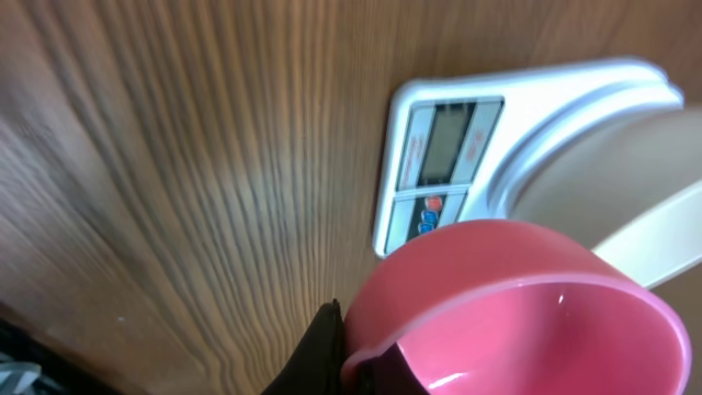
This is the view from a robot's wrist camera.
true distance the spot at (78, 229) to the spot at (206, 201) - 72 millimetres
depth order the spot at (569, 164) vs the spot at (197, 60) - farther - the spot at (569, 164)
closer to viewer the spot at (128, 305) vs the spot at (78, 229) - the spot at (78, 229)
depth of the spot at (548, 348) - 99 millimetres
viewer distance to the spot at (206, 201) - 215 millimetres
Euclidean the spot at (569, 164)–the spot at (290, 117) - 160 millimetres
